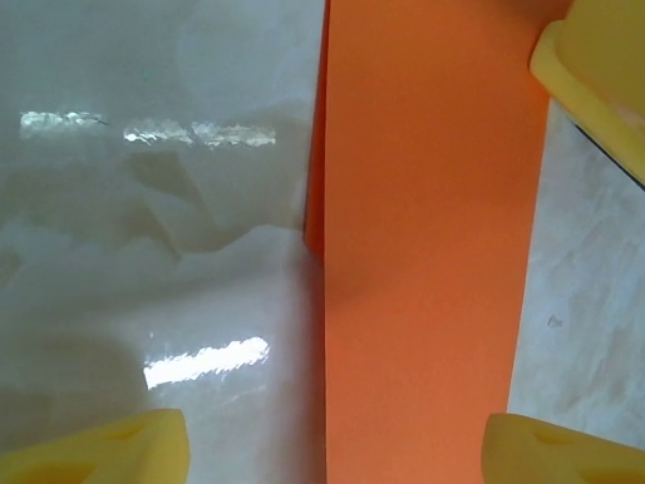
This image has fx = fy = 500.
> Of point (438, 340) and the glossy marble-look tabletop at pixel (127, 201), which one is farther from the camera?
point (438, 340)
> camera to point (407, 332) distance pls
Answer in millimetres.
144 mm
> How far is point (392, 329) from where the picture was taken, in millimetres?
140 mm
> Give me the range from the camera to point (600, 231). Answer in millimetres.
212 mm
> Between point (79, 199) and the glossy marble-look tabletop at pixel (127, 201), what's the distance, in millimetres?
8 mm
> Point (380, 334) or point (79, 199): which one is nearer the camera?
point (79, 199)
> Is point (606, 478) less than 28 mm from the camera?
no
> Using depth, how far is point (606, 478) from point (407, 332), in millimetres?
78 mm
